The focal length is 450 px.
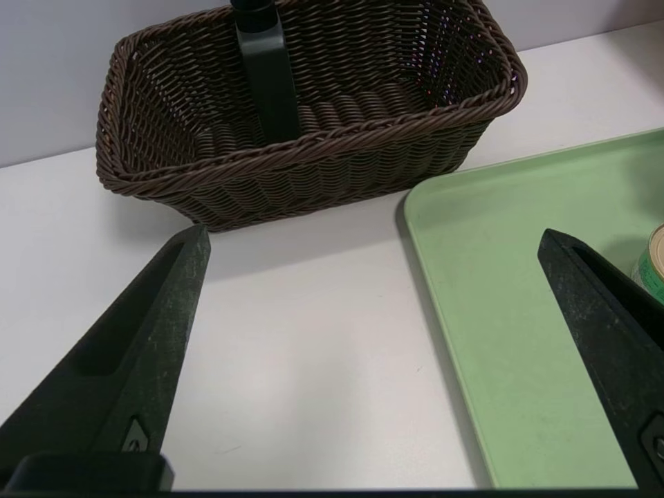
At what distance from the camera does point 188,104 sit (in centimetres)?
43.3

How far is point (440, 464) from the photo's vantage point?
0.835 ft

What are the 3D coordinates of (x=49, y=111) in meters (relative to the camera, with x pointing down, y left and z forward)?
(-0.138, 0.283, 0.448)

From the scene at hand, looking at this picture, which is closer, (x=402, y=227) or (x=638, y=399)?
(x=638, y=399)

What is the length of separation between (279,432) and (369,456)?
5.8cm

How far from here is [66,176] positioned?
0.46m

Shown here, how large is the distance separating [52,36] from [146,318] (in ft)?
1.41

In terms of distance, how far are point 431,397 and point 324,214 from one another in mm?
174

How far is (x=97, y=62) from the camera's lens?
0.42 m

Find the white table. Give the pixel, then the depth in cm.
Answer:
(286, 360), 30.7 cm

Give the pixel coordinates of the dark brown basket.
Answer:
(313, 162)

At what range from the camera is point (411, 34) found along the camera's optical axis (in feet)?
1.37

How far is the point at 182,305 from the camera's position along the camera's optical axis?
99 millimetres

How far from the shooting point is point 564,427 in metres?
0.25

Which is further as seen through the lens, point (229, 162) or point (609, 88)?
point (609, 88)

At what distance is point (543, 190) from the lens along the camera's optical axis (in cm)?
35.6

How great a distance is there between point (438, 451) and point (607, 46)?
1.473ft

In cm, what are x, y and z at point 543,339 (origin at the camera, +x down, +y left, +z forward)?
(5.9, -13.8, 28.6)

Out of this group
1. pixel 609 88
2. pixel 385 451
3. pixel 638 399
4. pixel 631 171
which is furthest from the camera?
pixel 609 88
